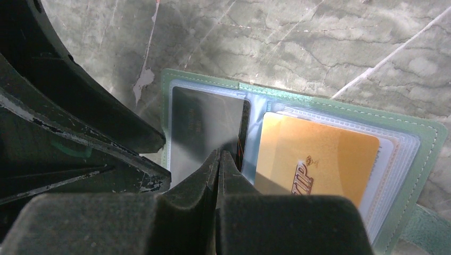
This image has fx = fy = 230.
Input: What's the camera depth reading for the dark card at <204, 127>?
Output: I'd say 16.0 centimetres.
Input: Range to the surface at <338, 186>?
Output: 11.8 centimetres or so.
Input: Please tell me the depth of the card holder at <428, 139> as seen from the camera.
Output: I'd estimate 10.5 centimetres.
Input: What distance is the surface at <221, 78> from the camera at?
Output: Around 14.7 centimetres.
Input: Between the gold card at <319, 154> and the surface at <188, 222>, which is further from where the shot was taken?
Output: Farther: the gold card at <319, 154>
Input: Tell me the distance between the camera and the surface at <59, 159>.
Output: It's 10.6 centimetres away.
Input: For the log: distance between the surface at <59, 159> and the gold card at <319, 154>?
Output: Close to 12.4 centimetres.
